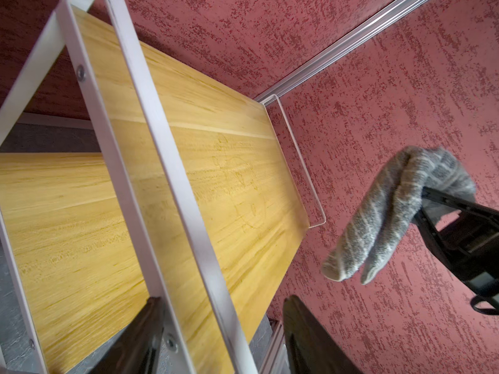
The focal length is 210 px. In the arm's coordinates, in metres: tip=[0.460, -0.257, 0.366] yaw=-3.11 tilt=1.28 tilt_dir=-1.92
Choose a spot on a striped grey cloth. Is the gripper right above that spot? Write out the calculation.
Striped grey cloth: at (421, 167)
Going straight down, the gripper lands at: (195, 310)
Offset right in the picture ≈ 0.167 m
Offset up in the picture ≈ 0.123 m
Picture right, in the arm's axes = (cos(yaw), sin(yaw)) = (cos(-3.11), sin(-3.11)) = (-1.000, -0.032)
Picture up, in the arm's axes = (-sin(yaw), cos(yaw)) = (0.032, -1.000)
Move = offset right × picture right + offset up × picture up = 0.167 × (-1.000, -0.032) + 0.123 × (0.032, -1.000) = (-0.163, -0.128) m
Target = tip + move = (0.460, -0.257) + (-0.163, -0.128) = (0.297, -0.385) m
Length of the move = √((-0.163)² + (-0.128)²) = 0.207 m
Lined up (within 0.02 m)? 0.207 ≥ 0.02, so no
